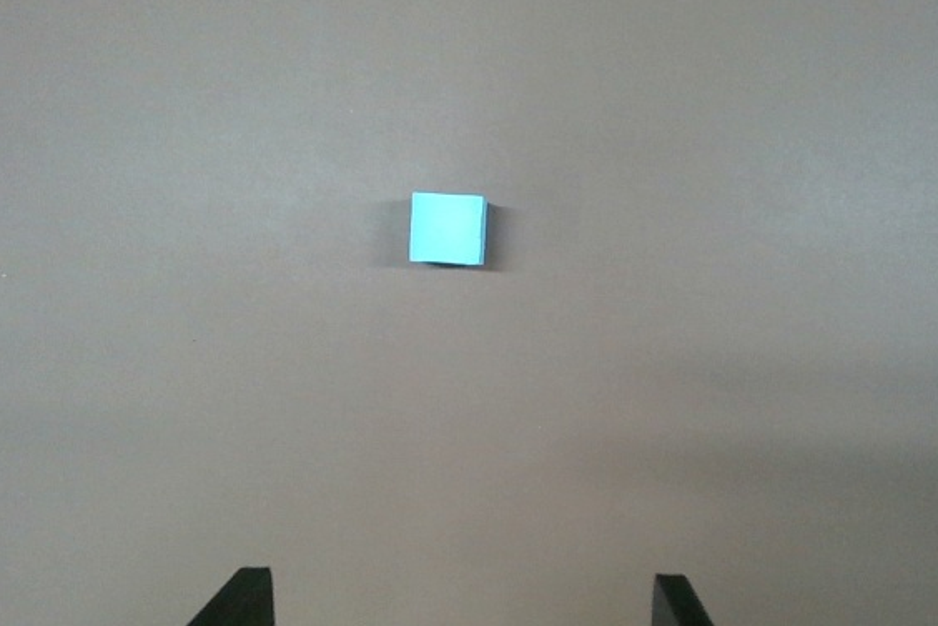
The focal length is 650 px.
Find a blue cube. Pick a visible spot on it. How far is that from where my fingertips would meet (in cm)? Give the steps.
Where the fingertips would meet: at (463, 610), depth ≈ 16.4 cm
Blue cube: at (451, 232), depth ≈ 54.5 cm
Forward = object depth − fingertip depth = 54.5 − 16.4 = 38.1 cm
Right of the fingertips ≈ -3.4 cm
Down from the fingertips ≈ -17.6 cm
Distance = √(forward² + right² + down²) = √(38.1² + (-3.4)² + (-17.6)²) = 42.1 cm
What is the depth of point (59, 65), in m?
0.596
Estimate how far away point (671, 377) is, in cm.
61.9
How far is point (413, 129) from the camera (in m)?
0.593
